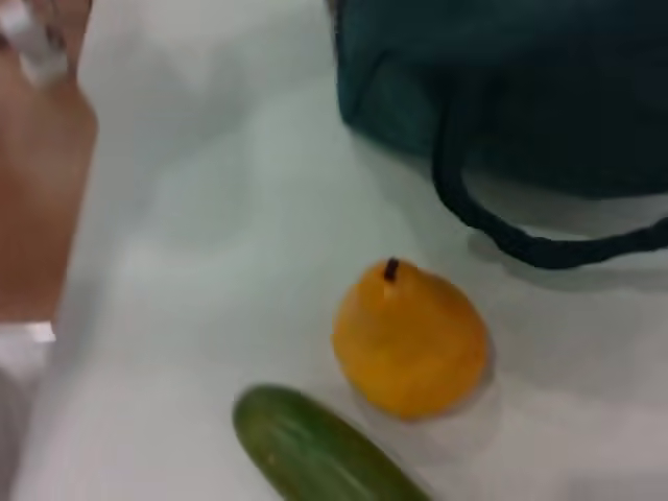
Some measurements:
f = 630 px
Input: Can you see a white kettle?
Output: no
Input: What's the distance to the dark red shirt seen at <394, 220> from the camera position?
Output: no dark red shirt in this image
